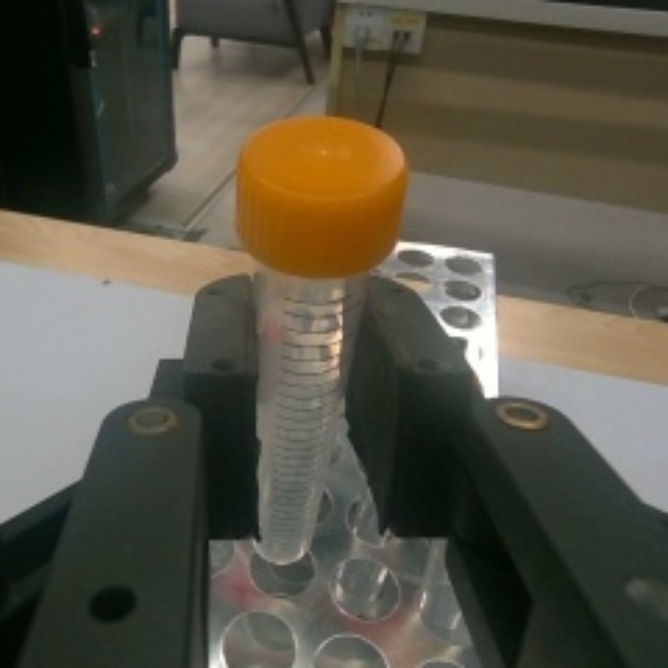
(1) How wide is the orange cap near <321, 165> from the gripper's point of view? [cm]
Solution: 1.7 cm
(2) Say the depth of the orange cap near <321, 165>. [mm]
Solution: 62 mm
